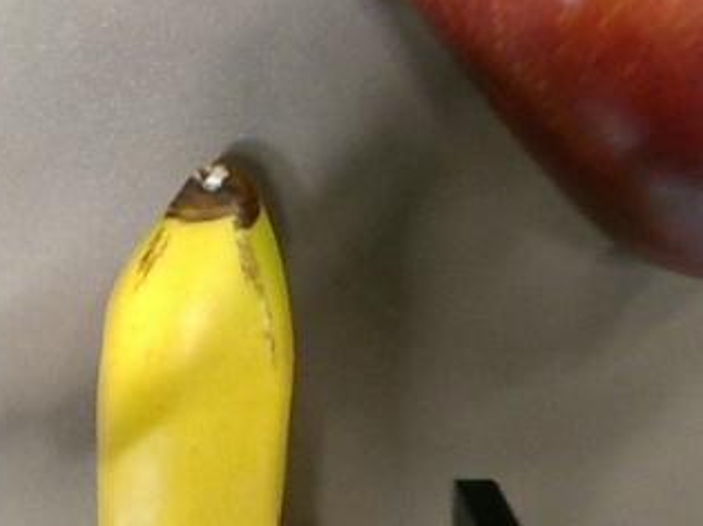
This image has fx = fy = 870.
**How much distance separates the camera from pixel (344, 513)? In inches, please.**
Looks like 7.7 in.

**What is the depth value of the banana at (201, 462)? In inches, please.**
5.9 in, roughly.

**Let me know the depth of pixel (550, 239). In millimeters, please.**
178 mm, roughly.

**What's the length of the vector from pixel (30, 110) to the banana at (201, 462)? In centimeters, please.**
Around 7.4 cm.

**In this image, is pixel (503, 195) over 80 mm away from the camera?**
Yep

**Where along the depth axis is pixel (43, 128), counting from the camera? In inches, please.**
Estimated at 6.4 in.

